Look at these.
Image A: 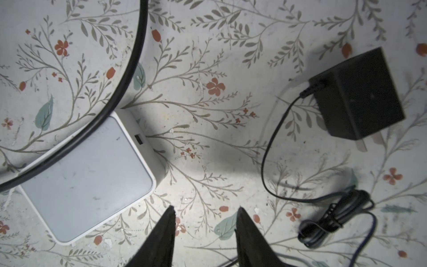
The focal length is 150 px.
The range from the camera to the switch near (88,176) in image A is 0.120 m.
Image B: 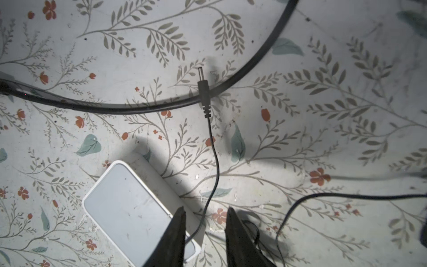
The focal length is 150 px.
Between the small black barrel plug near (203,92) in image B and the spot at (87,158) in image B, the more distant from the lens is the spot at (87,158) in image B.
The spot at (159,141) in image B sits 0.142 m from the camera.
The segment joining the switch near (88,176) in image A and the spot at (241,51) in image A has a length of 0.156 m.
